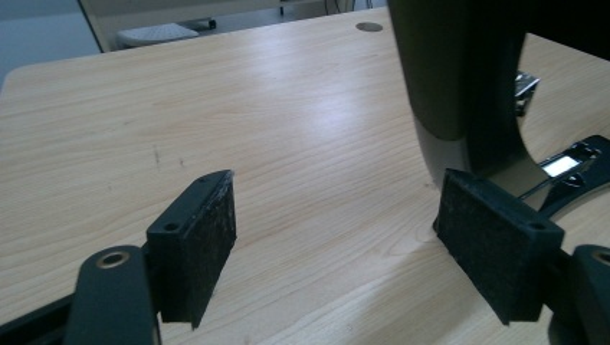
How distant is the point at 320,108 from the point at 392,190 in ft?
0.470

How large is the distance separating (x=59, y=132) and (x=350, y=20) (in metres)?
0.500

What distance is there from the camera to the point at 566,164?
0.245m

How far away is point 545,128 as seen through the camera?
35.0 cm

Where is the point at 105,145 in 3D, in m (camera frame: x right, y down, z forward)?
(-0.203, -0.027, 0.315)

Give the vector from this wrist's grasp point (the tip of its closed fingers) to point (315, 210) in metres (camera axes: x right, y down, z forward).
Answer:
(-0.001, 0.024, 0.147)

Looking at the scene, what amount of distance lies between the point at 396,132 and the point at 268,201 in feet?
0.540

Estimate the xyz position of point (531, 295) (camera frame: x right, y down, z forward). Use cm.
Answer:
(5.1, 2.8, 6.9)

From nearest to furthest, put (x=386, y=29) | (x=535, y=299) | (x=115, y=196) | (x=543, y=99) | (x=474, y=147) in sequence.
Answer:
(x=535, y=299), (x=474, y=147), (x=115, y=196), (x=543, y=99), (x=386, y=29)

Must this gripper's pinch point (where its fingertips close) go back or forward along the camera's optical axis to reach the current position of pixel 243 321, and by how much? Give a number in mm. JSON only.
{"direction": "forward", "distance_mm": 83}

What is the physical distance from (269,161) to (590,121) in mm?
374

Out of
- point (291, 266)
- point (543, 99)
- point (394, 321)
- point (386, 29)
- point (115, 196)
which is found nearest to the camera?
point (394, 321)

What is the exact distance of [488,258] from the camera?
7.8 centimetres

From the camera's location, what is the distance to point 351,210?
262 millimetres

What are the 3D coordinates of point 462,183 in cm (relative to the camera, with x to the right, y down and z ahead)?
(4.4, 0.3, 8.8)

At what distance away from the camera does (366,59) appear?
0.469m

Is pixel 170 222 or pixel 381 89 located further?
pixel 381 89

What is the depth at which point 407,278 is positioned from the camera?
218mm

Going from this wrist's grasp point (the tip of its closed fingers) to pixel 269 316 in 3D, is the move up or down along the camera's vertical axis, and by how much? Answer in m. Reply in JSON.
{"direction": "down", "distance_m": 0.085}

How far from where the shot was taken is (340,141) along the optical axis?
0.327 meters

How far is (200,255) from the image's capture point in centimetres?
7.5

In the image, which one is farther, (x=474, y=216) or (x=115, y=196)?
(x=115, y=196)

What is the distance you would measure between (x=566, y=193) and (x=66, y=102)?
1.720ft

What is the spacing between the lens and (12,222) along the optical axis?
247 mm

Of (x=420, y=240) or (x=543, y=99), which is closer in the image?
(x=420, y=240)

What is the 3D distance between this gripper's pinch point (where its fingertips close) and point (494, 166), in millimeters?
67

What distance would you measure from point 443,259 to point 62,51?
1.478m
